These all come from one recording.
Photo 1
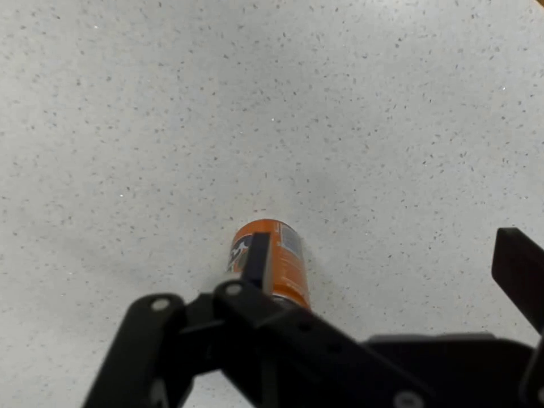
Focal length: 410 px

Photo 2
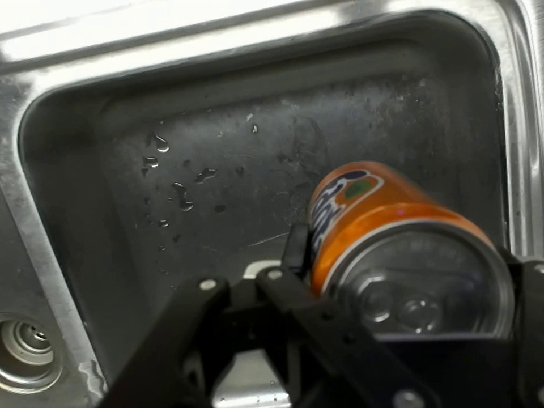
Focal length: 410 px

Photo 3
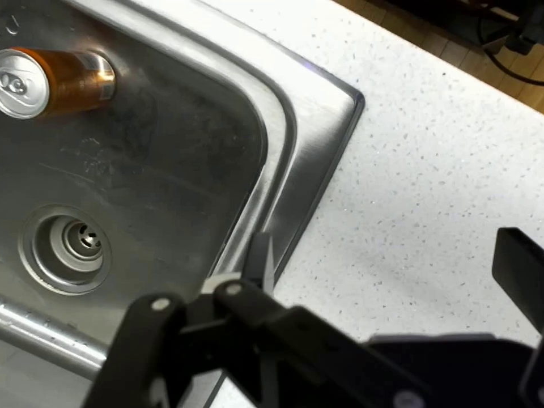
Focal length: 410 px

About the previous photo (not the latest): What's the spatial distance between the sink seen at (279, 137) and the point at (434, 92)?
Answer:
I get 0.156 m.
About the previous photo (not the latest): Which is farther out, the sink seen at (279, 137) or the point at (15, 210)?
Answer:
The farther one is the sink seen at (279, 137).
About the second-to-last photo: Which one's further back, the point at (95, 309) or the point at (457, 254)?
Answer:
The point at (95, 309) is more distant.
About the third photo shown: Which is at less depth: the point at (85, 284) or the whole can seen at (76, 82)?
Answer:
That would be the whole can seen at (76, 82).
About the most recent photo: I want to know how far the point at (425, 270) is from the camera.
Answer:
Close to 0.318 m.
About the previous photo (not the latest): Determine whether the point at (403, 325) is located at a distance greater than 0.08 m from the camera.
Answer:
Yes
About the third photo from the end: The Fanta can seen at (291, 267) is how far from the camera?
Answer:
Estimated at 0.275 m.
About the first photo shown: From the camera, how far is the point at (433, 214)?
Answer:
0.332 m or so.
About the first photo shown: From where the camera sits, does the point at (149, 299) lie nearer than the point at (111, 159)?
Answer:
Yes
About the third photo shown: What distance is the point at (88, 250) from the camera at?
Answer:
It's about 0.551 m away.
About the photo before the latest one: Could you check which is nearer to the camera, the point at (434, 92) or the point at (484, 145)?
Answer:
The closer one is the point at (484, 145).
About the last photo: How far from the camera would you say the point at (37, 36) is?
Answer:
The depth is 0.439 m.
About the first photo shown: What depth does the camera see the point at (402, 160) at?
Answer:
Maybe 0.315 m.
